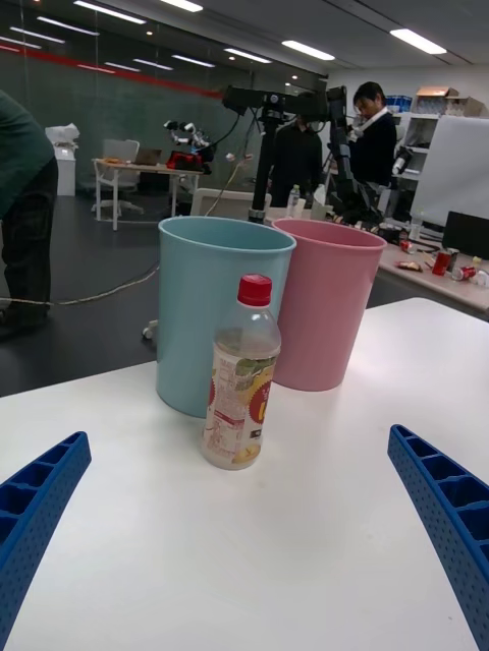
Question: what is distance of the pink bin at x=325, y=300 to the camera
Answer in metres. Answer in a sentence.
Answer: From the viewpoint of this photo, the pink bin at x=325, y=300 is 0.53 metres away.

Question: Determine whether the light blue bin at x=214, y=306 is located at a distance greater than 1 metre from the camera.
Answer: no

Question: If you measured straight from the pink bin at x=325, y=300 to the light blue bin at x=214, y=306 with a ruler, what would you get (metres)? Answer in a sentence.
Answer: A straight line from the pink bin at x=325, y=300 to the light blue bin at x=214, y=306 would be 0.17 metres long.

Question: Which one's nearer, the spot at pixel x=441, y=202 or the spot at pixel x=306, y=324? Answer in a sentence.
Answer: Looking at the spot at pixel x=441, y=202 and the spot at pixel x=306, y=324, the camera sits closer to the spot at pixel x=306, y=324.

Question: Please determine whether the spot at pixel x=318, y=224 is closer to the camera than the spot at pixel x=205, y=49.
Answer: yes

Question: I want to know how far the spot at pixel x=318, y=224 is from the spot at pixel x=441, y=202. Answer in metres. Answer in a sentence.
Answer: distance from the spot at pixel x=318, y=224 to the spot at pixel x=441, y=202 is roughly 6.46 metres

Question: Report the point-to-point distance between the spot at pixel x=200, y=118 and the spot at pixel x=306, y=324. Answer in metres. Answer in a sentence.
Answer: The actual distance between the spot at pixel x=200, y=118 and the spot at pixel x=306, y=324 is close to 7.46 metres.

